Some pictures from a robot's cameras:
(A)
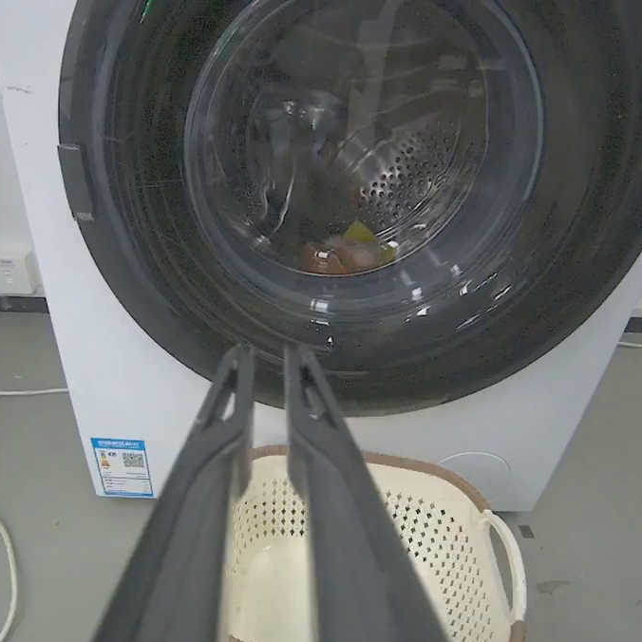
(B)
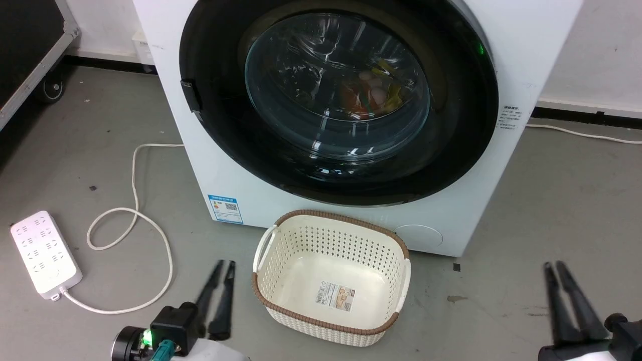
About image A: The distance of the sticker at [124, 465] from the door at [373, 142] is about 0.49 metres.
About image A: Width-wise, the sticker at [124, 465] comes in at 0.07 metres.
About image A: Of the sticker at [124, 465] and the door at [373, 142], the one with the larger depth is the sticker.
